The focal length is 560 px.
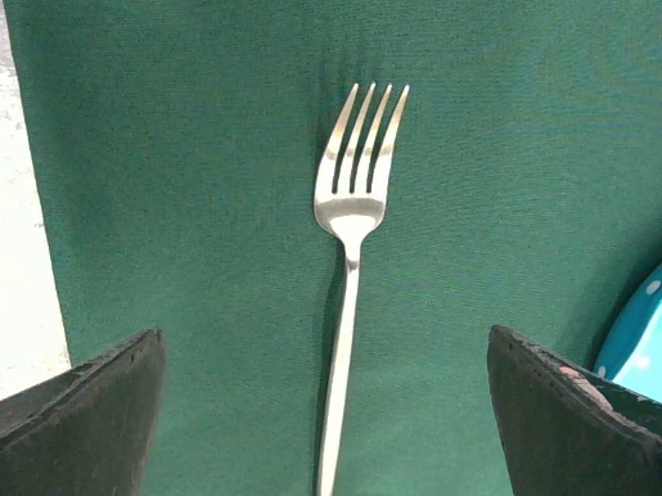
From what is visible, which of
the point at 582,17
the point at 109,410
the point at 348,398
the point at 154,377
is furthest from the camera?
the point at 348,398

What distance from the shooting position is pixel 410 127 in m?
0.198

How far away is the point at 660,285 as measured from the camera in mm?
243

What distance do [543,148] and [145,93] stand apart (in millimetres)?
146

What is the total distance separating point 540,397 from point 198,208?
0.409 ft

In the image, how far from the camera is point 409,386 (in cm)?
24.5

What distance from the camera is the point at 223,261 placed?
0.198 metres

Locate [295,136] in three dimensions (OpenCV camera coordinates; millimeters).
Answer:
(-12, -37, 188)

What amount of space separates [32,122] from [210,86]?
5.2cm

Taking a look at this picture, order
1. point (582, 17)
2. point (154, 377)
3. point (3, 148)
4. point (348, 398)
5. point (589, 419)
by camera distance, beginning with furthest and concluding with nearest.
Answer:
point (348, 398), point (582, 17), point (3, 148), point (154, 377), point (589, 419)

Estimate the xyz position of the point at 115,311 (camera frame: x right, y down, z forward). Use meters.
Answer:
(-0.076, 0.022, 0.194)

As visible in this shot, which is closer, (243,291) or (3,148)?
(3,148)

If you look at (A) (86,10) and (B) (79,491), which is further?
(A) (86,10)

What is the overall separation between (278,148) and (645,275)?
0.185 meters

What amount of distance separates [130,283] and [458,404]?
0.158 metres

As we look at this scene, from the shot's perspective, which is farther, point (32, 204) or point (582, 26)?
point (582, 26)

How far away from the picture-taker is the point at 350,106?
0.572ft

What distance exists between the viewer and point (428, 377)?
246mm

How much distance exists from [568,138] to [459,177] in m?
0.047

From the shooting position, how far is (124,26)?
0.524 feet

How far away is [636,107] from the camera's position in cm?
22.0

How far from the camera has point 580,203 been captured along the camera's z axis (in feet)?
0.759

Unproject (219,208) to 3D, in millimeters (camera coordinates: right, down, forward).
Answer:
(-38, -13, 190)
